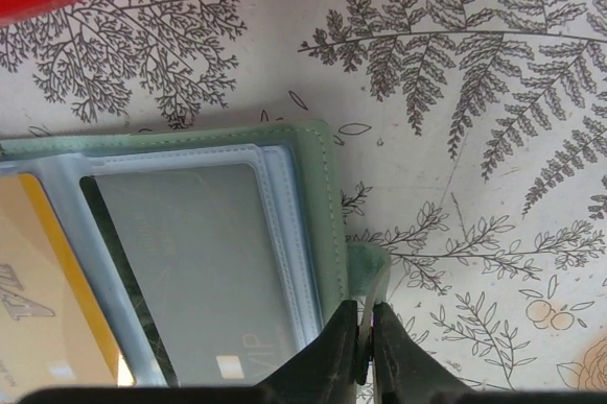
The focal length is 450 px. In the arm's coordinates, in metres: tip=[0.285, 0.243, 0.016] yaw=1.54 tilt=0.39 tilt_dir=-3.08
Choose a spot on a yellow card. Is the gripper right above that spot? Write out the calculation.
Yellow card: pixel (2, 276)
Going straight down, the gripper lands at: (367, 291)
Offset right in the picture ≈ -0.123 m
Offset up in the picture ≈ 0.010 m
Picture right, in the arm's axes = (cos(yaw), sin(yaw)) = (cos(1.54), sin(1.54)) = (0.031, 1.000)
Picture up, in the arm's axes = (-sin(yaw), cos(yaw)) = (-1.000, 0.031)
Move = offset right × picture right + offset up × picture up = -0.123 × (0.031, 1.000) + 0.010 × (-1.000, 0.031) = (-0.014, -0.123) m
Goal = tip + move = (0.285, 0.243) + (-0.014, -0.123) = (0.271, 0.120) m
Distance to move = √((-0.014)² + (-0.123)²) = 0.124 m
Lined up (within 0.02 m)? 0.124 ≥ 0.02, so no
